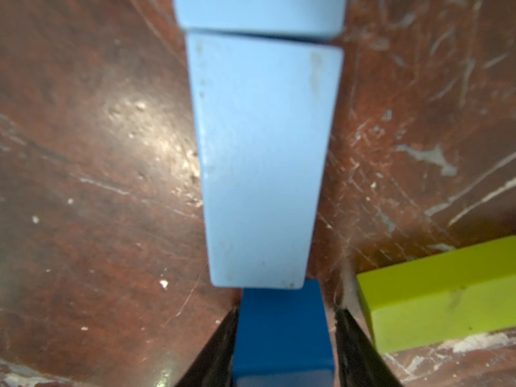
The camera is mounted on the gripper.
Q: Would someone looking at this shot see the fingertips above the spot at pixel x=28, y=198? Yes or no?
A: No.
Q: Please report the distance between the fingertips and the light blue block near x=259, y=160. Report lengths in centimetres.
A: 7.4
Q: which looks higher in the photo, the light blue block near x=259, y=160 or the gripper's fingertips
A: The light blue block near x=259, y=160.
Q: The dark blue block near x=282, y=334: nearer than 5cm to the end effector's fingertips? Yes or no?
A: Yes.
